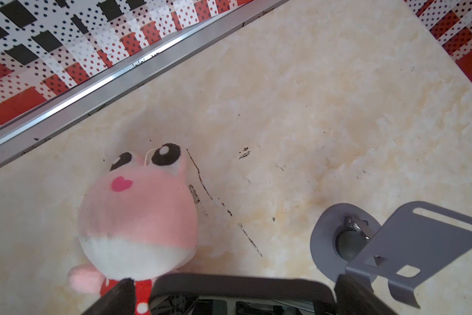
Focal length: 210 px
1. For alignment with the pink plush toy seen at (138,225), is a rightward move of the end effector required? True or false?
false
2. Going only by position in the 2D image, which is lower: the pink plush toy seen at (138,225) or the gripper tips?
In the 2D image, the gripper tips appear lower than the pink plush toy seen at (138,225).
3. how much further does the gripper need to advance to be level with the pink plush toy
That'd be 5.8 cm.
